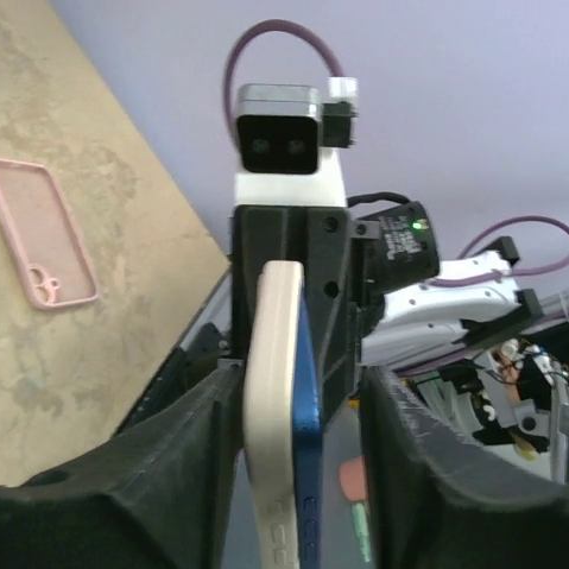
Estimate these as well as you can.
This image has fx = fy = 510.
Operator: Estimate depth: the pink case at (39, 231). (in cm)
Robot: 49.9
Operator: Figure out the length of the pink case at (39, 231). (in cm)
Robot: 15.6
